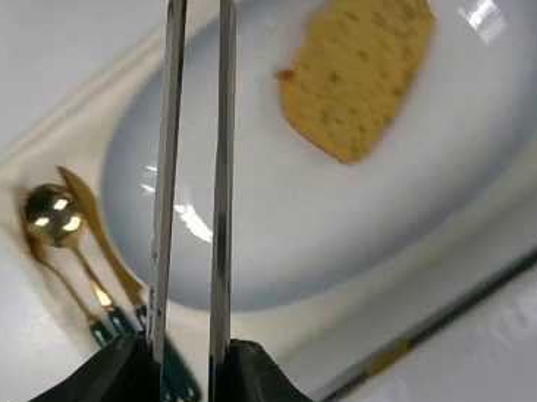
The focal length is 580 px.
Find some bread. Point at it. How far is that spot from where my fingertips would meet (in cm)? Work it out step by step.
Where the fingertips would meet: pixel (183, 351), depth ≈ 14.9 cm
Bread: pixel (345, 84), depth ≈ 36.6 cm
Ahead = object depth − fingertip depth = 36.6 − 14.9 = 21.7 cm
Right of the fingertips ≈ 9.4 cm
Down from the fingertips ≈ -14.6 cm
Distance = √(ahead² + right² + down²) = √(21.7² + 9.4² + (-14.6)²) = 27.8 cm
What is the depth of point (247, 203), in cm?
40.0
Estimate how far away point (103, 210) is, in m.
0.38
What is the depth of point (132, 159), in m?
0.39
